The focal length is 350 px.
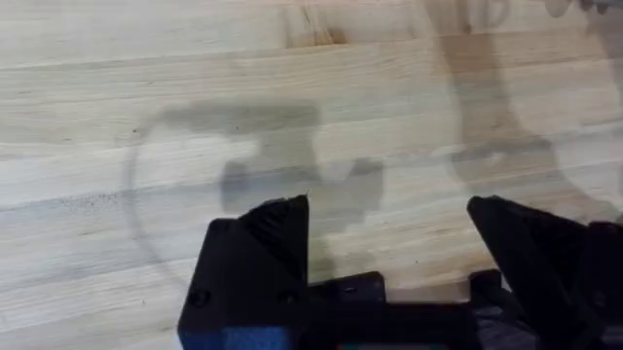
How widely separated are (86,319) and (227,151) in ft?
0.822

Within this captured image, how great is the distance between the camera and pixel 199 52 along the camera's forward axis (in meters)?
0.392

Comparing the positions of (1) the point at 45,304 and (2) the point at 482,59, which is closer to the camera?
(1) the point at 45,304

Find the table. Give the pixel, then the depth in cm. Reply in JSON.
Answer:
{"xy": [147, 78], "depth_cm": 38.5}

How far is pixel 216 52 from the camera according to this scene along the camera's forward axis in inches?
15.56

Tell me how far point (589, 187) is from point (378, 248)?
32.8 cm

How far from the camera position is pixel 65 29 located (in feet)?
1.199

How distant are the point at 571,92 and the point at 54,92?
2.097 ft

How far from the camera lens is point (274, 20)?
0.403m

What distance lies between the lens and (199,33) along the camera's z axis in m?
0.390

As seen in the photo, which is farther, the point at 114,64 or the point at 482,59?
the point at 482,59

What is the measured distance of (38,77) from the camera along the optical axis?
0.366 meters

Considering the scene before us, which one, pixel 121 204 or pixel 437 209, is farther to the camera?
pixel 437 209

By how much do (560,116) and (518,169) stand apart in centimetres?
9.4

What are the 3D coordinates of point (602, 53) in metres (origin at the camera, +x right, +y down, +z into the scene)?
(0.404, -0.172, 0.488)

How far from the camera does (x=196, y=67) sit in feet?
1.290

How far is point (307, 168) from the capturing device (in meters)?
0.431

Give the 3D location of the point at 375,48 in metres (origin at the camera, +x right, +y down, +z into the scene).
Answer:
(0.080, -0.158, 0.428)
